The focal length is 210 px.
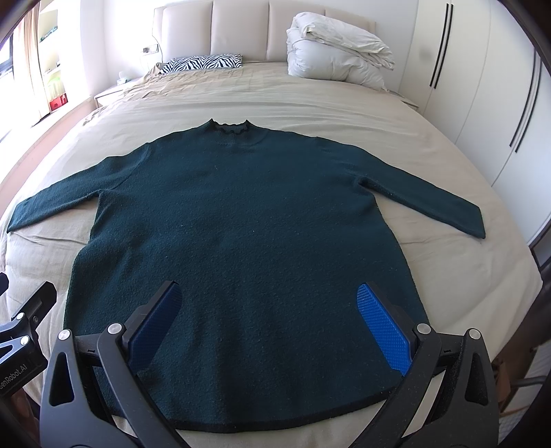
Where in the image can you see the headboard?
(240, 31)

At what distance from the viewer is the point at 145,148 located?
0.385m

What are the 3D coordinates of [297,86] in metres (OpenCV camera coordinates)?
(0.124, -0.669, 0.860)

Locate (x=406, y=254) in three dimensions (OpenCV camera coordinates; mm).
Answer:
(210, 43, 284)

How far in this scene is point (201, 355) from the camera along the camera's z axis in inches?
6.94

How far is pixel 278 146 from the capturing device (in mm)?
421

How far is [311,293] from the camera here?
0.236 m

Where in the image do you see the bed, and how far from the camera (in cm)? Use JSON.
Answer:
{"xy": [430, 145], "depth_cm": 59.4}

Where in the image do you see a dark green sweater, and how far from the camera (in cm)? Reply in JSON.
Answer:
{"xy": [248, 220], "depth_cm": 29.2}

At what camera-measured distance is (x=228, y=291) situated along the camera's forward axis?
22.8 cm

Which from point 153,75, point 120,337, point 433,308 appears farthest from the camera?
point 153,75

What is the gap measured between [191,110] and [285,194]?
490mm

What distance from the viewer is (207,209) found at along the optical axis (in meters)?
0.297

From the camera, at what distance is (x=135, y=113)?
1.871ft

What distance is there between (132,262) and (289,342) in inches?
8.33

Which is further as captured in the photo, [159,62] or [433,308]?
[159,62]

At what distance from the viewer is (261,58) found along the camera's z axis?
1.378 meters

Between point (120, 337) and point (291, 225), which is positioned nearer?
point (120, 337)

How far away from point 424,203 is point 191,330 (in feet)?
1.546

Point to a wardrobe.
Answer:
[482, 86]

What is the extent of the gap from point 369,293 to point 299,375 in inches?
5.45
